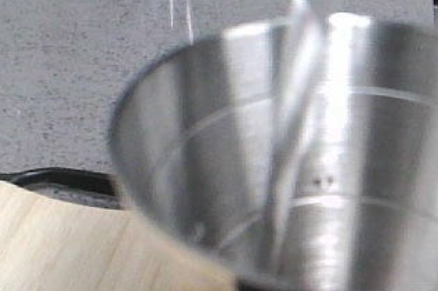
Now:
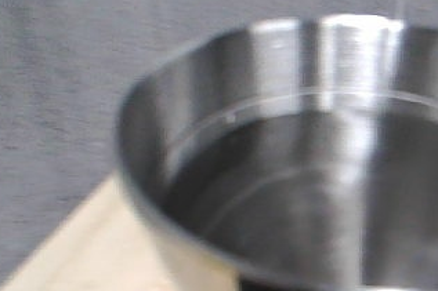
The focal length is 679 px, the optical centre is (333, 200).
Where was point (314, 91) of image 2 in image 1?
moved
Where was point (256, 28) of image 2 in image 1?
moved
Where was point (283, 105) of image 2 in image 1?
moved
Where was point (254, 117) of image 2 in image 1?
moved
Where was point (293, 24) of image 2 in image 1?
moved
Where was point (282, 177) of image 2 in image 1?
moved
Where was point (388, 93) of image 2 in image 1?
moved
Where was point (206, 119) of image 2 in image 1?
moved
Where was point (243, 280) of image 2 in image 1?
on the gripper
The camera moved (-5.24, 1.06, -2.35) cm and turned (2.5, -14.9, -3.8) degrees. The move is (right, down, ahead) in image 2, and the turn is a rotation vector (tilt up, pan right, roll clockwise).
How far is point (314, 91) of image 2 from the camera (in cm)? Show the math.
In image 1: it moved, so can't triangulate
Estimated depth ≈ 10.4 cm
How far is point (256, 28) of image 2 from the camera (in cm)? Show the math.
In image 1: it moved, so can't triangulate
Estimated depth ≈ 9.6 cm
